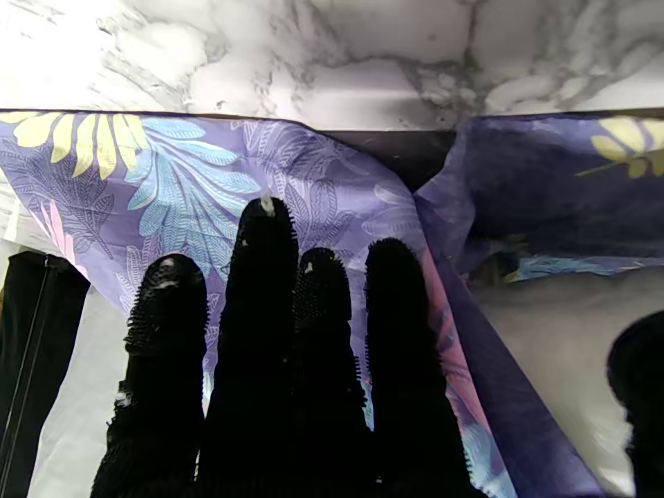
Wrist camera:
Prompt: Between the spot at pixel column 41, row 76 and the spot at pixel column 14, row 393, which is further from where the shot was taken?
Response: spot at pixel column 14, row 393

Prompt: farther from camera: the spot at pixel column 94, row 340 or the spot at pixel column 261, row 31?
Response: spot at pixel column 94, row 340

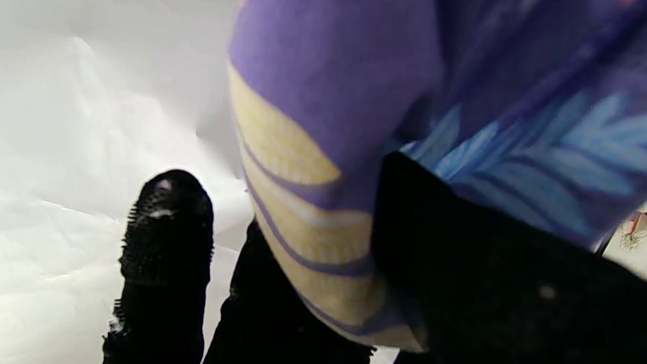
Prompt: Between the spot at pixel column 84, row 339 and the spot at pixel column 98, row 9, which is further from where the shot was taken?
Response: spot at pixel column 84, row 339

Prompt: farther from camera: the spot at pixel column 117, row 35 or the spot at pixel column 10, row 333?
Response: spot at pixel column 10, row 333

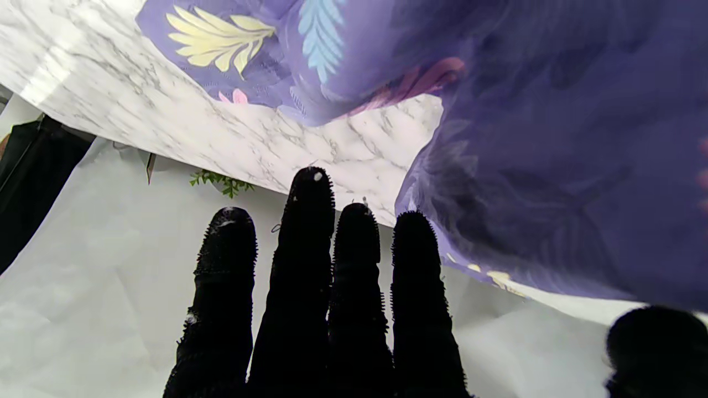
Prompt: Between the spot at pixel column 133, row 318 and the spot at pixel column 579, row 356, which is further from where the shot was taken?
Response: spot at pixel column 579, row 356

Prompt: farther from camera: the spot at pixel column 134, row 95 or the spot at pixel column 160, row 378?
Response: spot at pixel column 160, row 378

